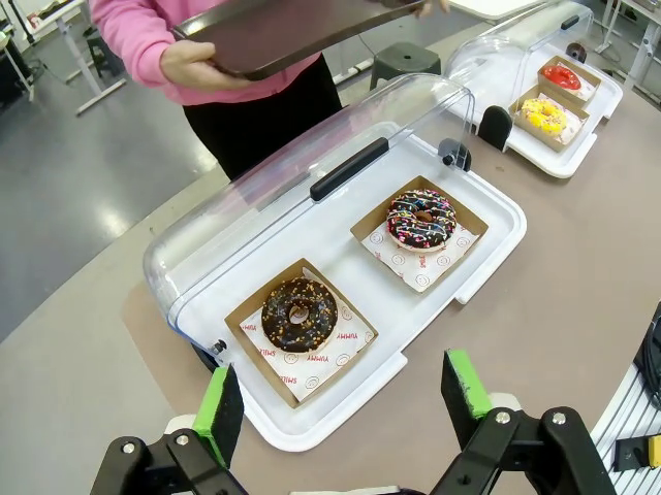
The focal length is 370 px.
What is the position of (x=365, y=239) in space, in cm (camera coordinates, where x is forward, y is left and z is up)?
(50.4, -4.7, 1.8)

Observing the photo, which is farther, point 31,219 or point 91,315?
point 31,219

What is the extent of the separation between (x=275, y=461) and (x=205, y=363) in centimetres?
14.1

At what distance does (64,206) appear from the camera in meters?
1.889

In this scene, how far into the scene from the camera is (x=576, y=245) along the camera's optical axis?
48.4cm

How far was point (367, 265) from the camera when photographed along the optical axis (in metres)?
0.493

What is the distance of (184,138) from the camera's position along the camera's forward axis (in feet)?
6.726

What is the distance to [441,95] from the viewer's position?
1.261 feet

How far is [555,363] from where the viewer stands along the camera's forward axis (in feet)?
1.337

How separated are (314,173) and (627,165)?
64.2 centimetres

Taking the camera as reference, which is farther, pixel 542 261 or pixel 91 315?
pixel 91 315

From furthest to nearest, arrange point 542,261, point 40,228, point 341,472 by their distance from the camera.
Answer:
point 40,228 → point 542,261 → point 341,472

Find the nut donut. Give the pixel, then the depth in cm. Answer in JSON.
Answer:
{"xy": [301, 312], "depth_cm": 44.8}

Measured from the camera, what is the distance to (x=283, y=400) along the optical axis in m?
0.412

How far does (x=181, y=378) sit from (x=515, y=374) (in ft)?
1.393

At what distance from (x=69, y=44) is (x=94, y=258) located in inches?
71.91

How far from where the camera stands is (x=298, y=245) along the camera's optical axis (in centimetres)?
51.9

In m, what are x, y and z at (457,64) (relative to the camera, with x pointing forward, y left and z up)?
(0.522, -0.203, 0.301)
